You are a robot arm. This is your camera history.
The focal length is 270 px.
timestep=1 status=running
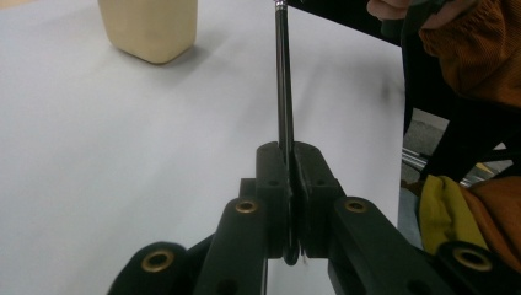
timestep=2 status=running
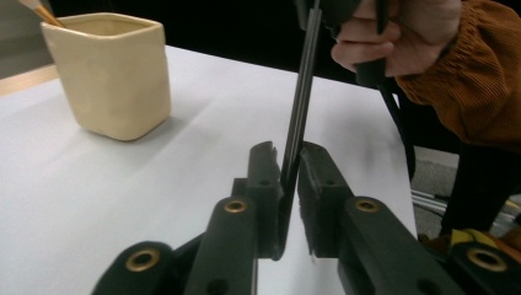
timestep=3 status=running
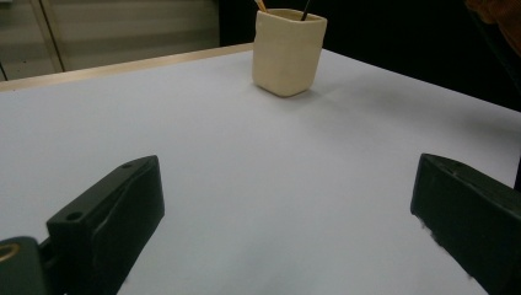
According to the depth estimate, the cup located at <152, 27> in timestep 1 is 26.9 cm from the camera.
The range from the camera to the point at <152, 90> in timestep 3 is 38.0 cm.
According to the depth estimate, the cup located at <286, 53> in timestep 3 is 36.5 cm from the camera.
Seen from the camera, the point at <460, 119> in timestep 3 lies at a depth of 41.8 cm.
